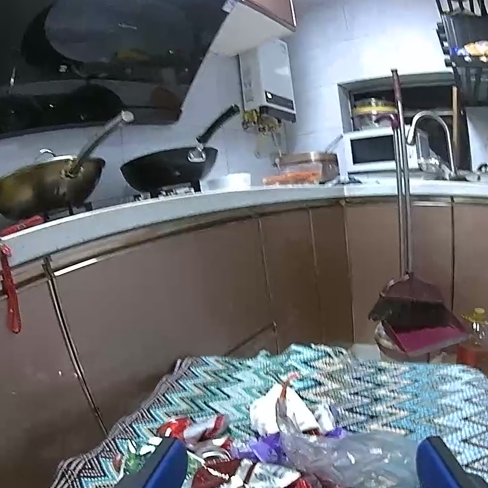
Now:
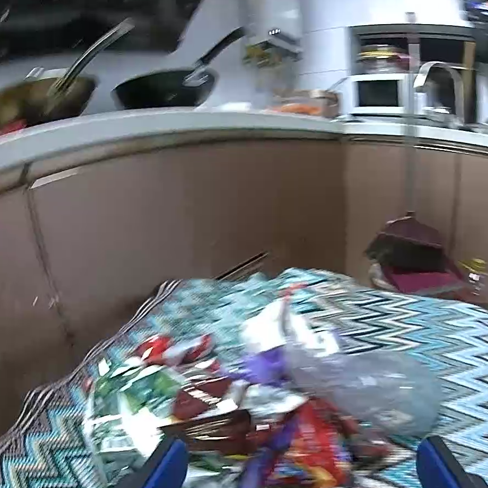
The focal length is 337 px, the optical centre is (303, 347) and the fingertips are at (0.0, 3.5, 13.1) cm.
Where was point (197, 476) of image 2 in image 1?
out of view
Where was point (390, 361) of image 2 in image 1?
[376, 439]
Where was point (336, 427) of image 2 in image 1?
out of view
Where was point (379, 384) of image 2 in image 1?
[365, 459]
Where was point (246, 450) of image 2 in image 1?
out of view
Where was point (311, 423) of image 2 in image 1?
out of view
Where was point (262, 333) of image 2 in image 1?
[266, 416]
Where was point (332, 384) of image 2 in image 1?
[321, 463]
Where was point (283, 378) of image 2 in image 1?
[283, 456]
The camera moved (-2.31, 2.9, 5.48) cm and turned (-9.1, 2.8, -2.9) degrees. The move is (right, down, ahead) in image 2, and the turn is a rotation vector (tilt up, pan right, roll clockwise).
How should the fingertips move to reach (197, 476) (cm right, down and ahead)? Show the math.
Same point in image 1: out of view, so can't triangulate
Depth by eye ≈ 21.1 cm
Right of the camera ≈ -7.2 cm
Down from the camera ≈ 8.8 cm
From the fingertips = (right, down, depth) − fingertips = (-7.2, 8.8, 21.1) − (0.0, 3.5, 13.1) = (-7.2, 5.3, 8.0) cm
Would the fingertips close on that exact spot? no
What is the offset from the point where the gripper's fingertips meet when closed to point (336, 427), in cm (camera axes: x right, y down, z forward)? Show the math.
Same point in image 1: out of view, so can't triangulate
Depth by eye ≈ 25.6 cm
Right of the camera ≈ 2.6 cm
Down from the camera ≈ 6.2 cm
From the fingertips = (right, down, depth) − fingertips = (2.6, 6.2, 25.6) − (0.0, 3.5, 13.1) = (2.6, 2.7, 12.5) cm
Would the fingertips close on that exact spot? no
